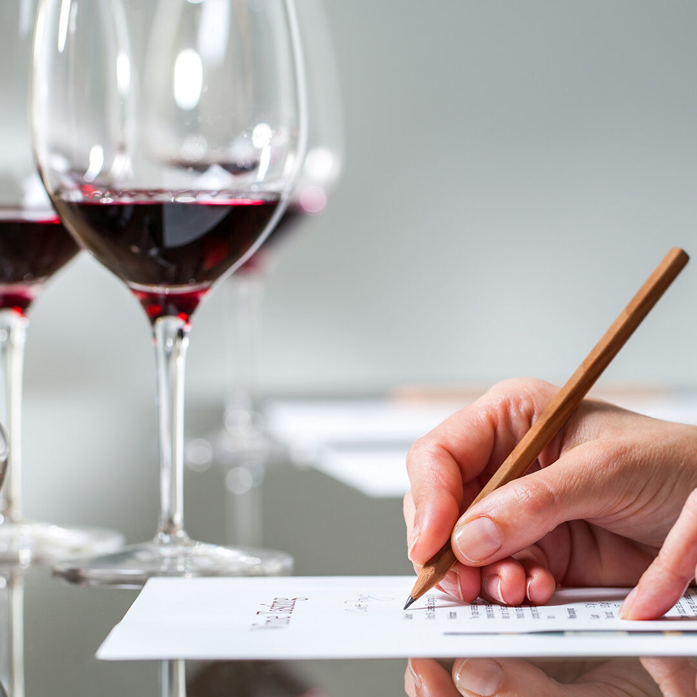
### If I'm looking through this camera, how far away is the wine glass stem @ (170, 425)?
(A) 58 centimeters
(B) 94 centimeters
(A) 58 centimeters

### The wooden pencil — depth?
(A) 107 centimeters
(B) 51 centimeters
(C) 225 centimeters
(B) 51 centimeters

### So how far away from us is the wine glass base @ (172, 565) in this picture?
(A) 57 centimeters
(B) 110 centimeters
(A) 57 centimeters

